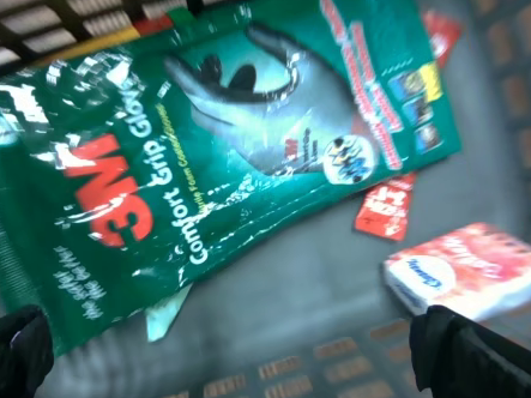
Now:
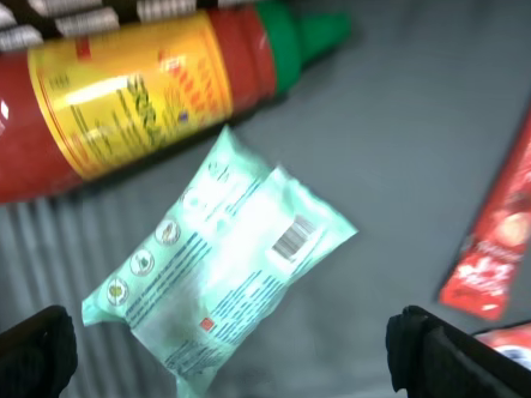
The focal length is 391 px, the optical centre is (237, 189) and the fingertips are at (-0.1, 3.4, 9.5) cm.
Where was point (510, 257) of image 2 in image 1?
[402, 185]
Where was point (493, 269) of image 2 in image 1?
[391, 195]
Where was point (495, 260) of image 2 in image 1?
[391, 188]
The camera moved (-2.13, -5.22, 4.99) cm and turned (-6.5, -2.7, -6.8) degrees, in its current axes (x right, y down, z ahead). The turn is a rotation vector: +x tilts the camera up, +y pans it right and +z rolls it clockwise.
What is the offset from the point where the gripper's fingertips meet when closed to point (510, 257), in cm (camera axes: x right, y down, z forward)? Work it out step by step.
Same point in image 1: (402, 185)
Lens distortion: small
With the camera's turn undone = (402, 185) rotated by (6.5, 2.7, 6.8) degrees = (427, 161)
Shift in y = 161 - 257 = -96 px
Pixels from centre = 161 - 189 = -28 px
Depth = (focal length * move down - pixels from centre * move ahead) / shift = (391 * (-5.22) - (-28) * 4.99) / (-96) = (-2041.02 - (-139.72)) / (-96) = -1901.3 / (-96) = 19.8 cm
Right of the camera: about 14.0 cm
Down from the camera: about 3.5 cm
Offset = (right, down, depth) - fingertips = (14.0, 3.5, 19.8) - (-0.1, 3.4, 9.5) = (14.1, 0.1, 10.3) cm
Between the fingers? no
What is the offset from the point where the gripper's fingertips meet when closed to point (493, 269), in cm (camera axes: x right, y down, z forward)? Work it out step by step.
Same point in image 1: (391, 195)
Lens distortion: small
With the camera's turn undone = (391, 195) rotated by (6.5, 2.7, 6.8) degrees = (414, 170)
Shift in y = 170 - 269 = -99 px
Pixels from centre = 170 - 189 = -19 px
Depth = (focal length * move down - pixels from centre * move ahead) / shift = (391 * (-5.22) - (-19) * 4.99) / (-99) = (-2041.02 - (-94.81)) / (-99) = -1946.21 / (-99) = 19.7 cm
Right of the camera: about 13.1 cm
Down from the camera: about 4.1 cm
Offset = (right, down, depth) - fingertips = (13.1, 4.1, 19.7) - (-0.1, 3.4, 9.5) = (13.2, 0.7, 10.2) cm
Between the fingers? no
